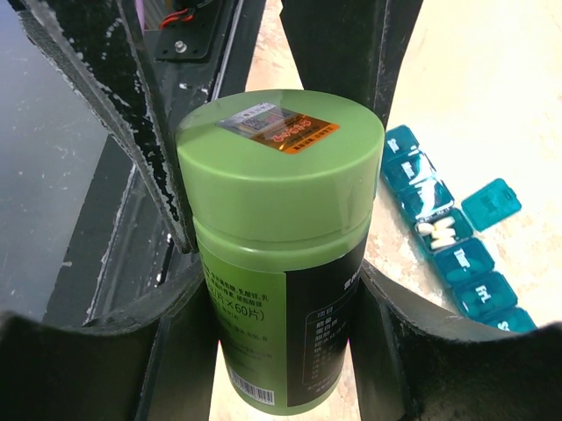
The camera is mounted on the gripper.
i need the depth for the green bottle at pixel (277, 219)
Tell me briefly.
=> The depth is 7.0cm.
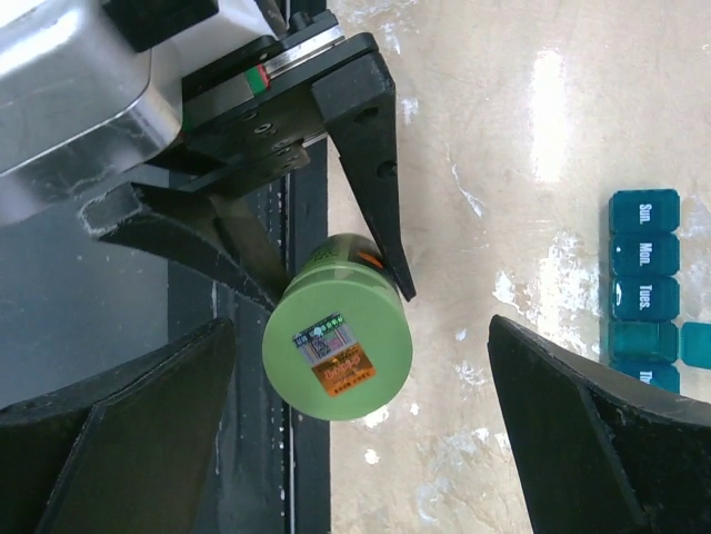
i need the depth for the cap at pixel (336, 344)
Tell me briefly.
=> The depth is 14.2cm.
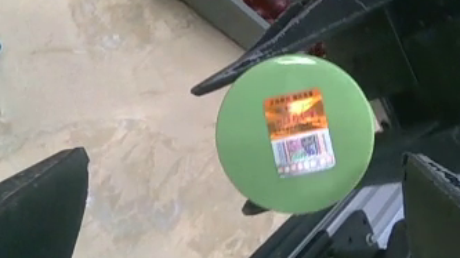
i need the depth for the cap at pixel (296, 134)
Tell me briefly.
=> The depth is 16.5cm.
